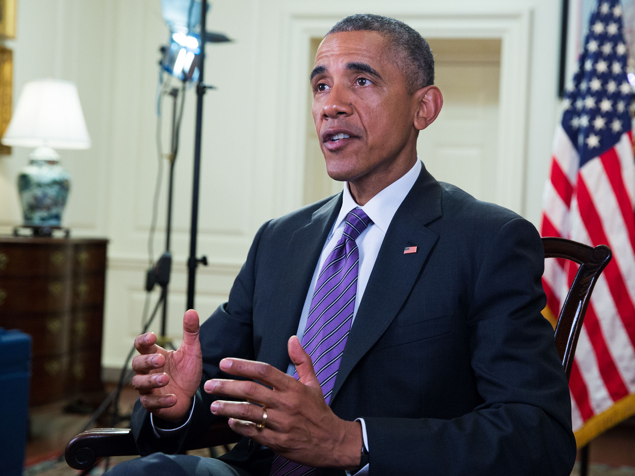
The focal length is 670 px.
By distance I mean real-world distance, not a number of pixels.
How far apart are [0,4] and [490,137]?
315 cm

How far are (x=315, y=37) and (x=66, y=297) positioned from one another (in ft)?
7.73

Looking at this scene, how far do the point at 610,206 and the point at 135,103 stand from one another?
3.44 meters

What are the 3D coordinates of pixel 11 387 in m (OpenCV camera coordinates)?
(-1.27, 0.62, 2.86)

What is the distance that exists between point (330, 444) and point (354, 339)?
0.26 metres

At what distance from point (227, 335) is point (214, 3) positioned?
3.86 m

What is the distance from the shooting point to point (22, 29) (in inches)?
164

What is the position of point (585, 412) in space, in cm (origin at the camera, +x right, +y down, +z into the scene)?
(105, 68, 255)

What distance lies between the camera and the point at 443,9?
4.37m

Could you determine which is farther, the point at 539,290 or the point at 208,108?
the point at 208,108

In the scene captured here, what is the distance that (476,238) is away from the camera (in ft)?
4.10

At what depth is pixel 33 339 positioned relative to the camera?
3.55m

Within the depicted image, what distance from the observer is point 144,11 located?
4.90m

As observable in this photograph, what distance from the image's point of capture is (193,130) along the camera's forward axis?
4824mm

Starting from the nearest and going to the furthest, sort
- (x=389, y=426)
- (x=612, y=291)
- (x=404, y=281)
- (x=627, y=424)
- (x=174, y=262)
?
(x=389, y=426), (x=404, y=281), (x=612, y=291), (x=627, y=424), (x=174, y=262)

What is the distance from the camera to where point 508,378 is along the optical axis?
43.2 inches

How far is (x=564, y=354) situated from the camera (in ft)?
4.53

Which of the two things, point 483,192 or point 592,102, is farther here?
point 483,192

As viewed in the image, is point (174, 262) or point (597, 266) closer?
point (597, 266)

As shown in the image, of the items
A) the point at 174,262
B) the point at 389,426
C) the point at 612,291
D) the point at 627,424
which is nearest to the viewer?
the point at 389,426

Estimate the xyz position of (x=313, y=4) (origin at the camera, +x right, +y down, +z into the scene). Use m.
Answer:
(-0.02, -1.60, 4.60)

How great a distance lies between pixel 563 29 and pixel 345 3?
145cm

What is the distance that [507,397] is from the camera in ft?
3.55
